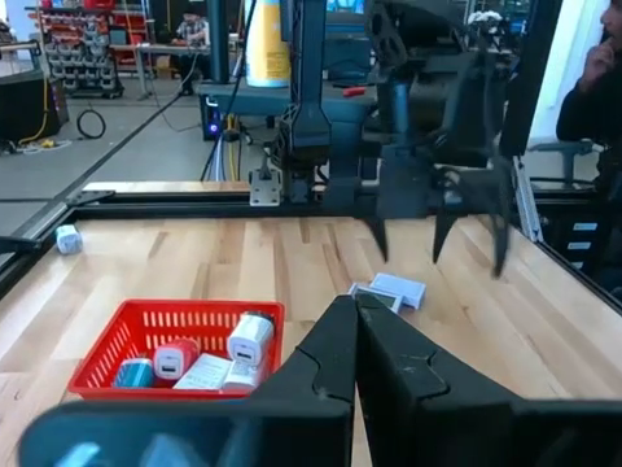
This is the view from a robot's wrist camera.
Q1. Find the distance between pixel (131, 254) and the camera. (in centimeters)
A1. I'd estimate 58.4 centimeters.

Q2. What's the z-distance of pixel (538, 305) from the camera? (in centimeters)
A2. Around 50.1 centimeters.

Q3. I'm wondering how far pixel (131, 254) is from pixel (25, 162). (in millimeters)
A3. The distance is about 3449 millimeters.

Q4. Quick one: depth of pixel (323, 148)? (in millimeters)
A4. Roughly 666 millimeters.

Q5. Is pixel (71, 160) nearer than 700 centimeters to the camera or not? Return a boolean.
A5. true

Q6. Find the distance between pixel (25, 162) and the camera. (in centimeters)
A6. I'd estimate 332.3 centimeters.

